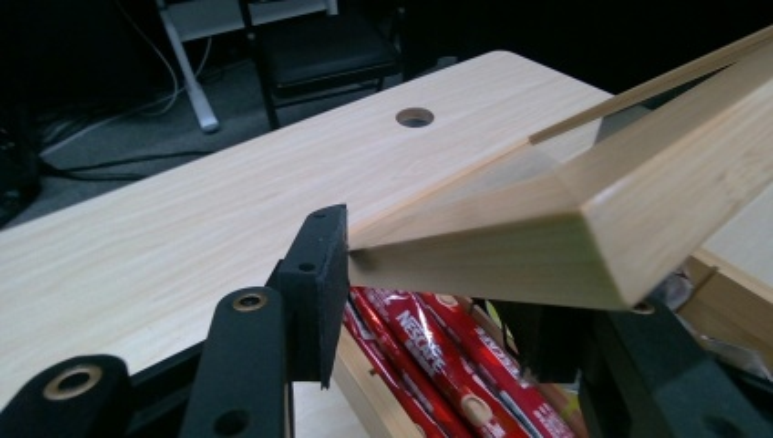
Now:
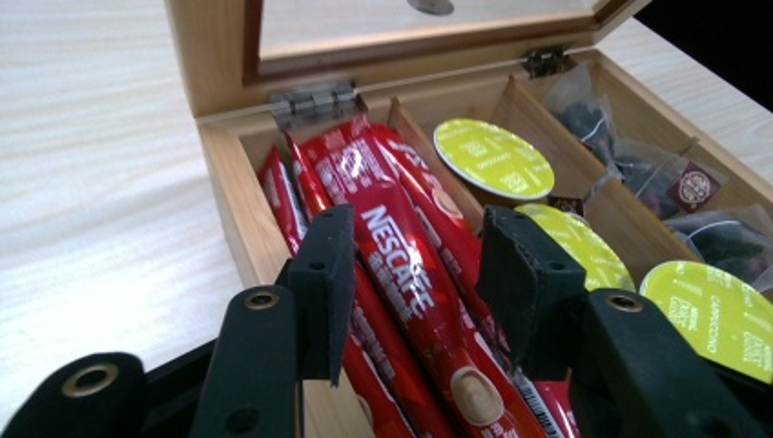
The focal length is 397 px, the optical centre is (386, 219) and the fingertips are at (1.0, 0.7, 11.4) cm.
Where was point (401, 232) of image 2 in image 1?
[420, 324]
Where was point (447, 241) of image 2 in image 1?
[448, 323]
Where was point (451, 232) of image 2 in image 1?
[450, 317]
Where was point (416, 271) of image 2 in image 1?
[432, 346]
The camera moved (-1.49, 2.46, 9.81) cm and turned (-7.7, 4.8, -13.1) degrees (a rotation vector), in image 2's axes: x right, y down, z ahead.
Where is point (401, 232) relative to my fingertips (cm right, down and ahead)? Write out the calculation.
Same point in image 1: (420, 324)
Lens distortion: small
Corrected for the turn = (420, 324) rotated by (7.7, -4.8, 13.1) degrees = (368, 270)
Disparity in y = 270 − 232 = 38 px
Pixels from centre = 270 − 219 = 51 px
Depth = (focal length × move down − pixels from centre × move ahead) / disparity = (397 × 2.46 − 51 × 9.81) / 38 = (976.62 − 500.31) / 38 = 476.31 / 38 = 12.5 cm
Right of the camera = (x − centre x) × depth / focal length = (401 − 386) × 12.5 / 397 = 0.5 cm
Down from the camera = (y − centre y) × depth / focal length = (232 − 219) × 12.5 / 397 = 0.4 cm
Offset = (right, down, depth) − fingertips = (0.5, 0.4, 12.5) − (1.0, 0.7, 11.4) = (-0.5, -0.3, 1.1) cm
If I closed now, would that point be between the fingertips? maybe
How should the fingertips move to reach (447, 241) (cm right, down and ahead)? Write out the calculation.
Same point in image 1: (448, 323)
Lens distortion: small
Corrected for the turn = (448, 323) rotated by (7.7, -4.8, 13.1) degrees = (395, 275)
Disparity in x = 395 − 447 = -52 px
Pixels from centre = 395 − 386 = 9 px
Depth = (focal length × move right − pixels from centre × move ahead) / disparity = (397 × (-1.49) − 9 × 9.81) / (-52) = (-591.53 − 88.29) / (-52) = -679.82 / (-52) = 13.1 cm
Right of the camera = (x − centre x) × depth / focal length = (447 − 386) × 13.1 / 397 = 2.0 cm
Down from the camera = (y − centre y) × depth / focal length = (241 − 219) × 13.1 / 397 = 0.7 cm
Offset = (right, down, depth) − fingertips = (2.0, 0.7, 13.1) − (1.0, 0.7, 11.4) = (1.0, 0.0, 1.7) cm
If I closed now, would that point be between the fingertips? no
